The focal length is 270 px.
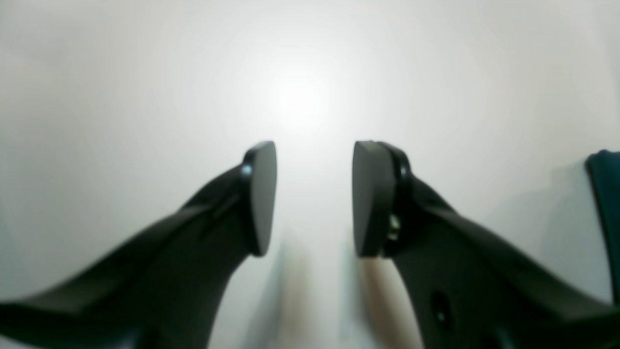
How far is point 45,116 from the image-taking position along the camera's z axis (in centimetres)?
20.9

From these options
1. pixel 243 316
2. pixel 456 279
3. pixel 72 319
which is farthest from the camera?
pixel 243 316

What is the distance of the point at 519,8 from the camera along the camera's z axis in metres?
0.193

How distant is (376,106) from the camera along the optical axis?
0.185 meters

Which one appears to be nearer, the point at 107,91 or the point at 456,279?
the point at 456,279

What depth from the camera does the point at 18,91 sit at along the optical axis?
0.217m

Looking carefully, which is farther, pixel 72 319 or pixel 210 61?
pixel 210 61

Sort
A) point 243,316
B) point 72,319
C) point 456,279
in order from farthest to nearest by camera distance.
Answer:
point 243,316
point 456,279
point 72,319

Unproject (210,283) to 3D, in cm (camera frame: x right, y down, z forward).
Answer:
(-2.7, 3.0, 7.5)

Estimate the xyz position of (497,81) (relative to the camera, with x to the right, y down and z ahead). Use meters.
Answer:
(0.128, -0.063, 0.181)

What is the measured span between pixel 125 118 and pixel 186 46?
2.80 inches

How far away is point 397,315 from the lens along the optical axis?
153 mm

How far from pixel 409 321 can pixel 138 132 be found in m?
0.217

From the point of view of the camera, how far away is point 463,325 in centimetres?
6.1

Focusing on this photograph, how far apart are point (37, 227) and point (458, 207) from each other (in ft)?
0.920

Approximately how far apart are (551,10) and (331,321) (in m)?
0.263

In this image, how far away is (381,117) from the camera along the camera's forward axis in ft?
0.601

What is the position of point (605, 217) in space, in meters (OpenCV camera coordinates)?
(0.173, 0.025, 0.152)

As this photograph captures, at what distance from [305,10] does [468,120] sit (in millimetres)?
145

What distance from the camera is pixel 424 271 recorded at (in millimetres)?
76

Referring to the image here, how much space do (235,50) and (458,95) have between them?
16.3cm

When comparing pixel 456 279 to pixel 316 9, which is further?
pixel 316 9

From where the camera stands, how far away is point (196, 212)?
72mm
